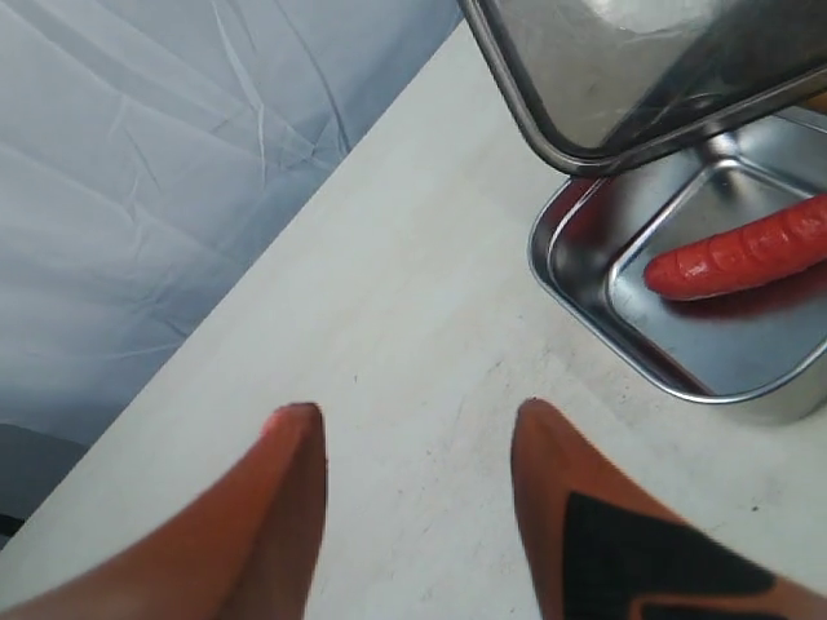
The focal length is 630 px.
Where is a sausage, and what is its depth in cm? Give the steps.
Position in the image: (782, 244)
Edges: (732, 230), (754, 287)
Span in the image = √((754 − 732)² + (287 − 230)²) = 61 px
True span ≈ 2.7 cm
Distance = focal length × true span ÷ span in the image = 630 × 2.7 ÷ 61 = 27.9 cm
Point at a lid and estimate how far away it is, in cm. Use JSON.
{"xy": [613, 84], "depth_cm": 21.2}
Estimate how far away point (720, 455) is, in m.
0.279
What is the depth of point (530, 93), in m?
0.223
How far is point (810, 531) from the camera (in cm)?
24.5
